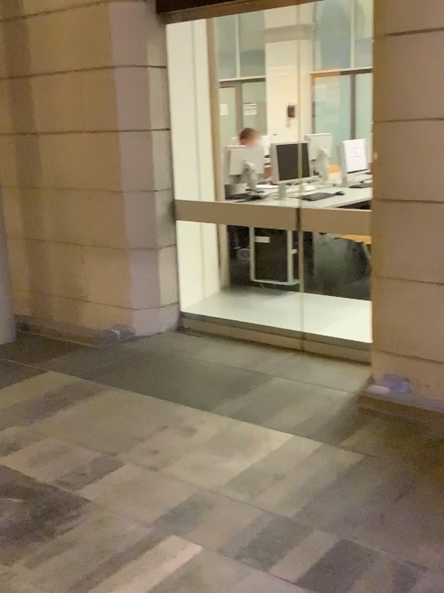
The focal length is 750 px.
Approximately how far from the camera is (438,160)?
3456 millimetres

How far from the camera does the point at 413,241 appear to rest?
3.62 m

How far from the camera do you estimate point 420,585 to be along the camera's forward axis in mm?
2256

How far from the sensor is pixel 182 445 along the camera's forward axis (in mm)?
3275

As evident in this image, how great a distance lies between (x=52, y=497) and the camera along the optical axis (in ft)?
9.43

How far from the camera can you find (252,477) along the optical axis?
9.74 ft

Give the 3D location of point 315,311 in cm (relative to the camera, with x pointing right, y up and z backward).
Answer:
(60, -10, -482)

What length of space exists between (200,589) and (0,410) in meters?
1.83

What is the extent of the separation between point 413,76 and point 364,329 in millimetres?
1615

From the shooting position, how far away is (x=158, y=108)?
15.5 feet

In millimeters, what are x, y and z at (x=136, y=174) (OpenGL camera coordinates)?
(-549, 784, -4789)

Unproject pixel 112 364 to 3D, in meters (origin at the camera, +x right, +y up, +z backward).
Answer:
(-0.64, -0.40, -4.40)

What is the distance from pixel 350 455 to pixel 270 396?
0.76m

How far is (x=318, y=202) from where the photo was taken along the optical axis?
168 inches

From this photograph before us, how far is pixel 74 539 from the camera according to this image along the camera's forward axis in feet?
8.48

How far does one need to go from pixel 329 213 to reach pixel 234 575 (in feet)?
7.81
